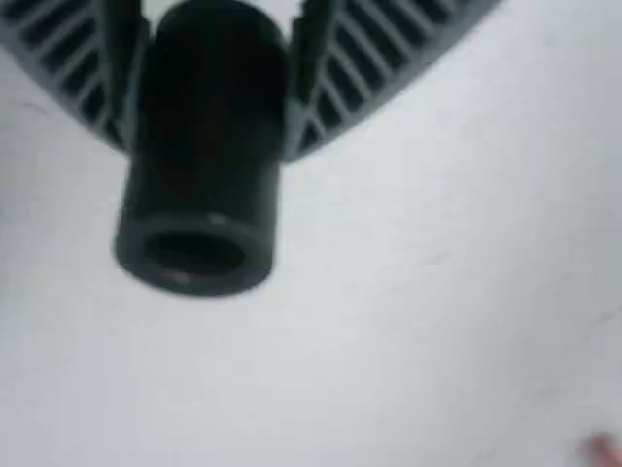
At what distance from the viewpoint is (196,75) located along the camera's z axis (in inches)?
4.31

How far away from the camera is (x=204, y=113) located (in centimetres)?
10.6

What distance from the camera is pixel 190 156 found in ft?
0.332

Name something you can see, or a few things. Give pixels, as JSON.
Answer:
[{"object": "black sleeve", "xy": [199, 175]}]

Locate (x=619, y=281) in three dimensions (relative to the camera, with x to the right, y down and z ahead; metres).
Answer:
(0.153, 0.027, 0.215)

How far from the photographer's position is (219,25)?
11.6 cm

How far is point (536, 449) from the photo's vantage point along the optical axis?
19.5 centimetres

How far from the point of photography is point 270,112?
0.377ft

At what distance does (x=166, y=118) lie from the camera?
4.19 inches

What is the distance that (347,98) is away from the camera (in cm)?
10.5
